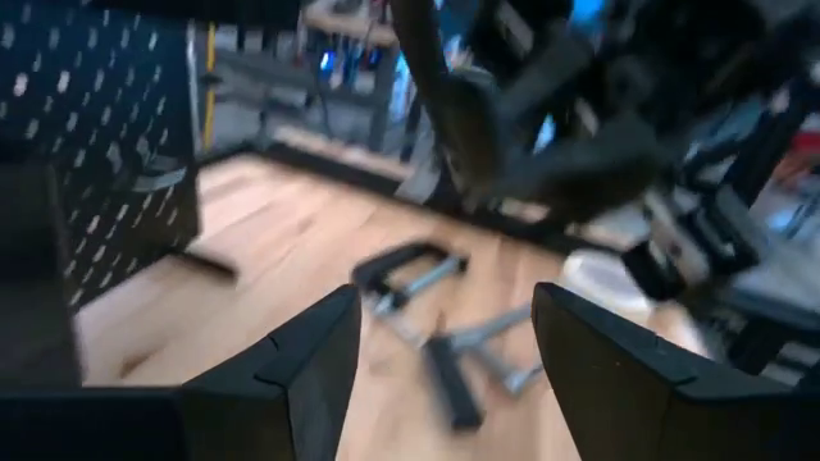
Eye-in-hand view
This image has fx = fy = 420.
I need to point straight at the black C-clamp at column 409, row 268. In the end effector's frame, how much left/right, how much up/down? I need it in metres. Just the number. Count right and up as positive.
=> (-0.016, -0.159)
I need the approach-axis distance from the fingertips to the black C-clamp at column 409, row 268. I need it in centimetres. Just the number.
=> 37.3
